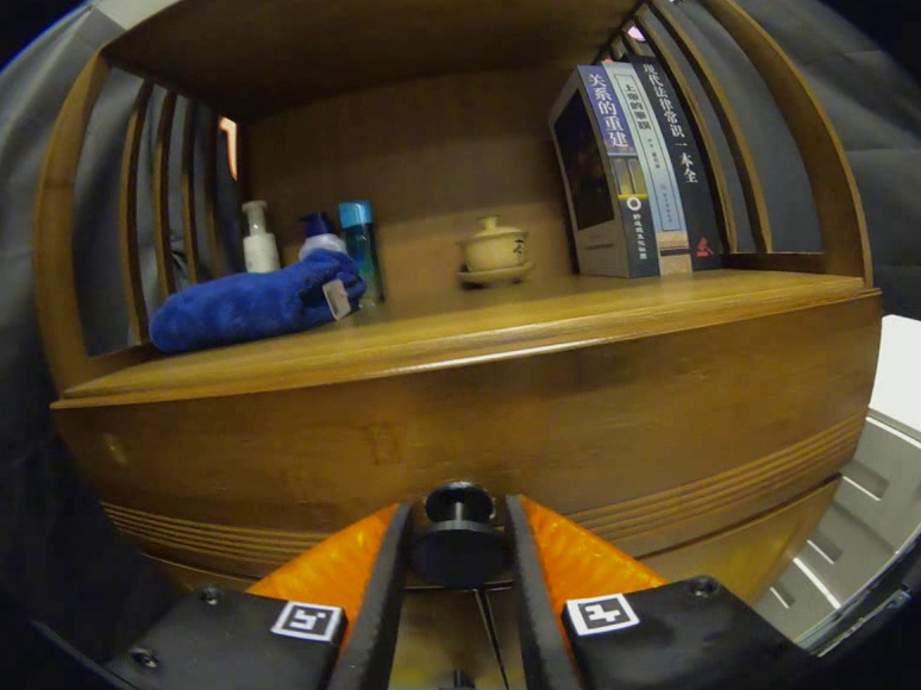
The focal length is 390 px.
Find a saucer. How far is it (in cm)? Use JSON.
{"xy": [478, 277], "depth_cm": 48.4}
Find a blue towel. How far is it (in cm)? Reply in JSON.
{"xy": [246, 307], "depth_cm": 28.7}
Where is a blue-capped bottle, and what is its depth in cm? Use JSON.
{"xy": [357, 226], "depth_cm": 47.9}
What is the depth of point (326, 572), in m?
0.090
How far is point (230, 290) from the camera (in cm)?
28.7
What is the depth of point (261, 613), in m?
0.060
